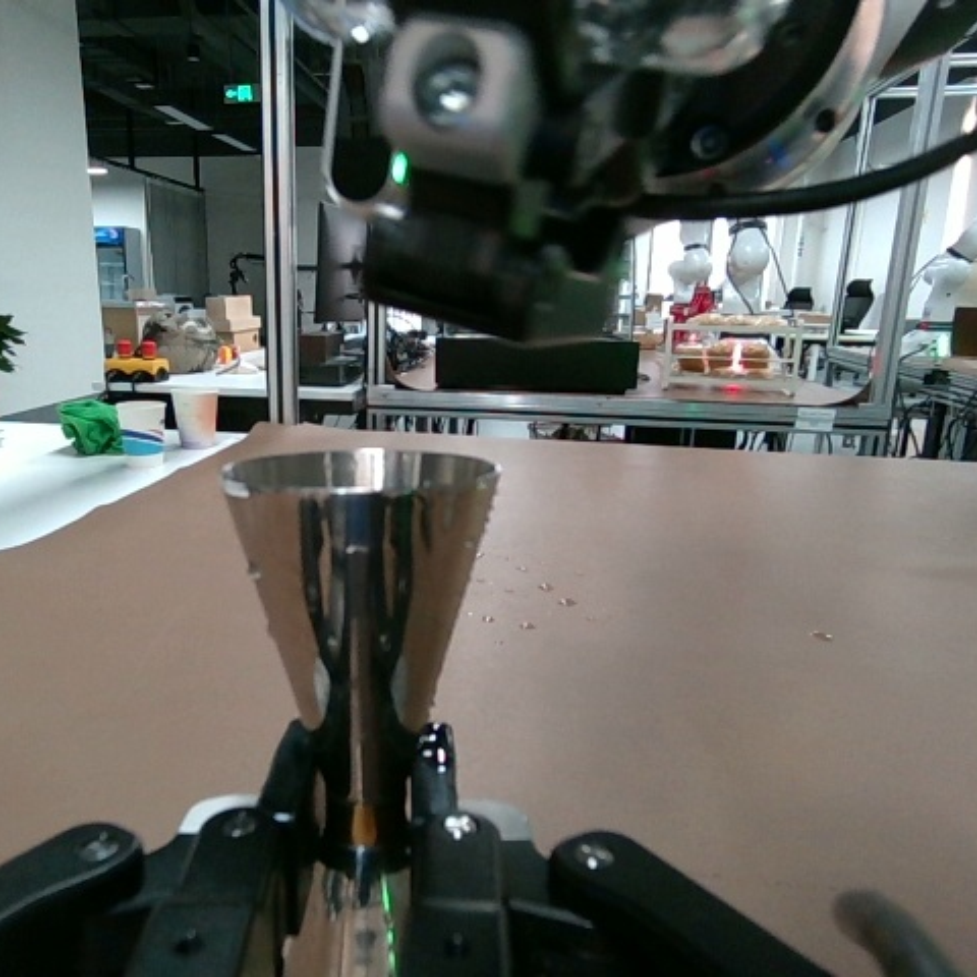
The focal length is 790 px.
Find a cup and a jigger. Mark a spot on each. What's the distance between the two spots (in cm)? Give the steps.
Cup: pixel (137, 416), depth ~ 107.5 cm
Jigger: pixel (359, 540), depth ~ 11.1 cm
Offset in the image plane ~ 39.2 cm
Depth offset = 107.5 - 11.1 = 96.4 cm
Total distance = sqrt(offset in the image plane**2 + depth offset**2) = sqrt(39.2**2 + 96.4**2) = 104.1 cm
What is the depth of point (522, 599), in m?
0.62
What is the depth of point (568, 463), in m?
1.11
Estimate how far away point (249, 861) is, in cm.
11.0
